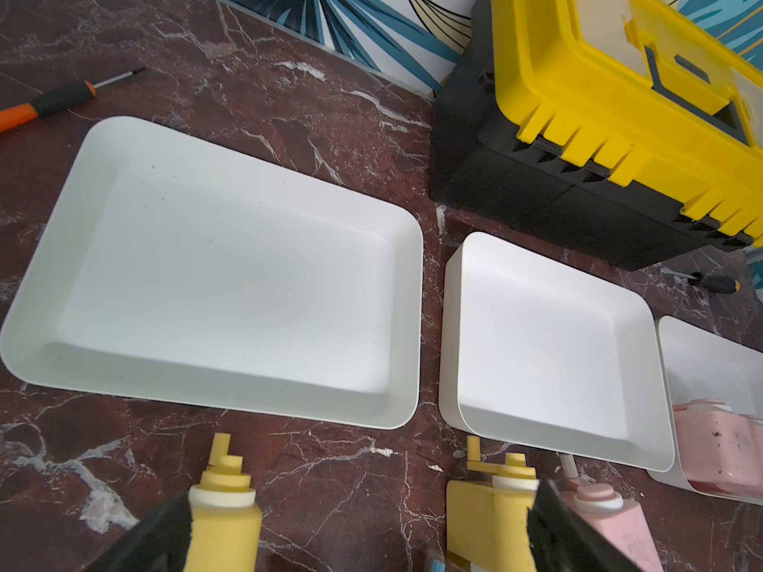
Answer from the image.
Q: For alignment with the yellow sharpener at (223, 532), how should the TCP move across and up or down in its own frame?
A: Left 2.6 in / down 3.2 in.
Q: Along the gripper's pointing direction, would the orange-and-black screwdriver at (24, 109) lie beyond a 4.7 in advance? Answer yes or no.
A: Yes.
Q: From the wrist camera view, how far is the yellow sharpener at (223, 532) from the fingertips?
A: ~4.5 in.
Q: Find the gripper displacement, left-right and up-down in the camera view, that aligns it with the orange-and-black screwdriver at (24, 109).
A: Left 9.9 in / up 3.8 in.
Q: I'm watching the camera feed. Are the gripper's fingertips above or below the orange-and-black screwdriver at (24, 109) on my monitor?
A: Below.
